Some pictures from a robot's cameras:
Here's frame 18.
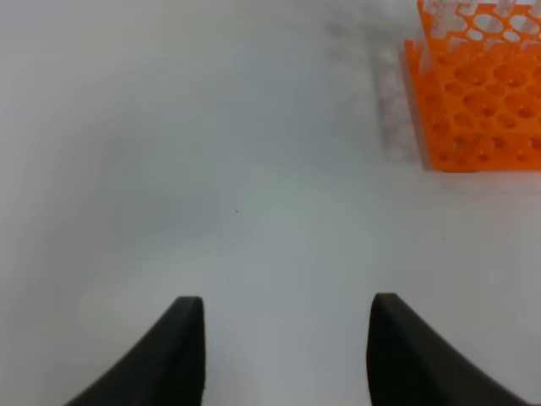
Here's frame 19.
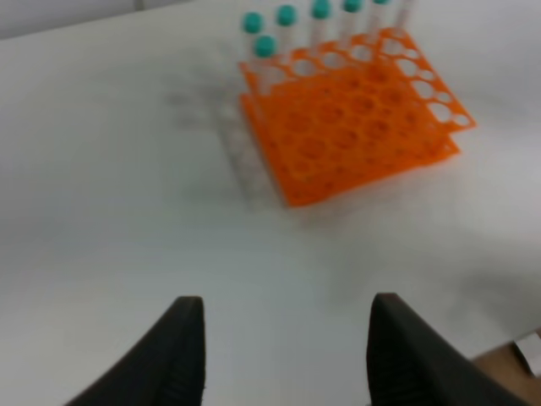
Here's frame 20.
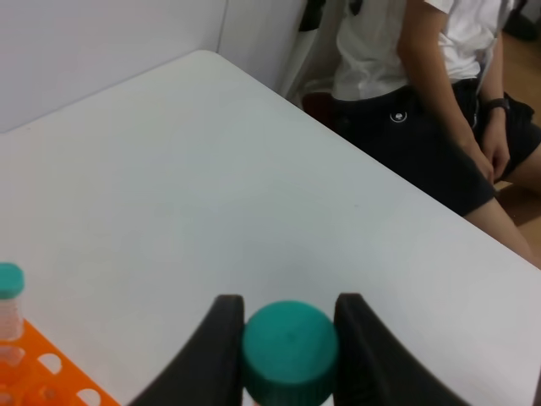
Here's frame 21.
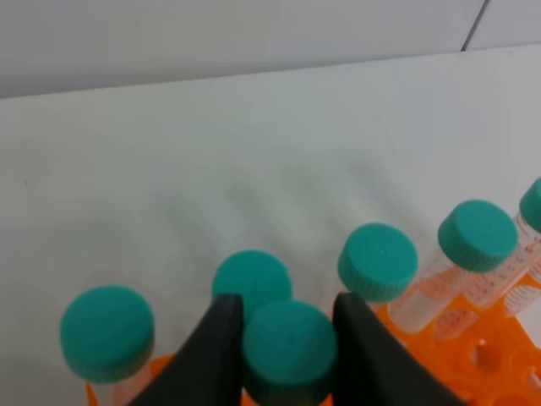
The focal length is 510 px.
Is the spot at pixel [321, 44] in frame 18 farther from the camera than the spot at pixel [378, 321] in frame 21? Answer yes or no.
yes
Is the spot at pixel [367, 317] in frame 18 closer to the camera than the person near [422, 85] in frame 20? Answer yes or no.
yes
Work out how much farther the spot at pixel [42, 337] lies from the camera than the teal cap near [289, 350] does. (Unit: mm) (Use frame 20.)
237 mm
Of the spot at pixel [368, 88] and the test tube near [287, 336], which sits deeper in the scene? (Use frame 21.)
the spot at pixel [368, 88]
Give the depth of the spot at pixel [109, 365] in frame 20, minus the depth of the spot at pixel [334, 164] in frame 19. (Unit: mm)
-122 mm
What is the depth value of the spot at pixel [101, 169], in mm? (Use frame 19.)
542 mm
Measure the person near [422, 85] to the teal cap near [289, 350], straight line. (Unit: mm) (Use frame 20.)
889 mm
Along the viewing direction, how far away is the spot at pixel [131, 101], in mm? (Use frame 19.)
601 mm
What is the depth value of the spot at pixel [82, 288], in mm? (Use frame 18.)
382 mm
